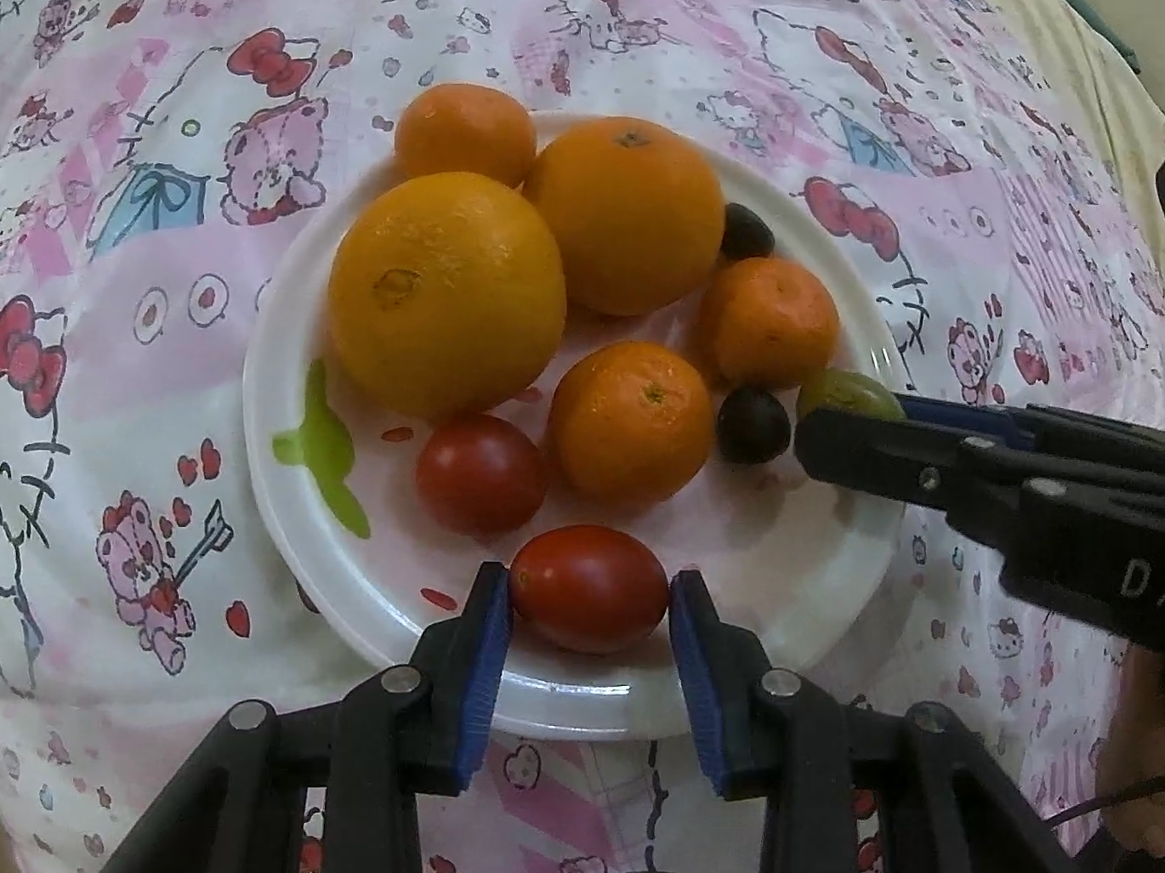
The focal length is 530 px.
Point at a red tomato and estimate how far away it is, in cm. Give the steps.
Pixel: (481, 473)
Endpoints: (434, 430), (527, 523)
Apparent size = sqrt((527 - 434)^2 + (523 - 430)^2) = 132 px
Physical size: about 3.2 cm
Distance = focal length * physical size / apparent size = 530 * 3.2 / 132 = 12.8 cm
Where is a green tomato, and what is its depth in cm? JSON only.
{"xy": [849, 388], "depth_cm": 12.9}
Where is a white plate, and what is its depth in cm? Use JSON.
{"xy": [586, 705], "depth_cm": 11.1}
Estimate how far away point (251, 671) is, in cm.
11.3
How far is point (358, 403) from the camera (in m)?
0.136
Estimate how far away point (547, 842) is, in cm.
12.0
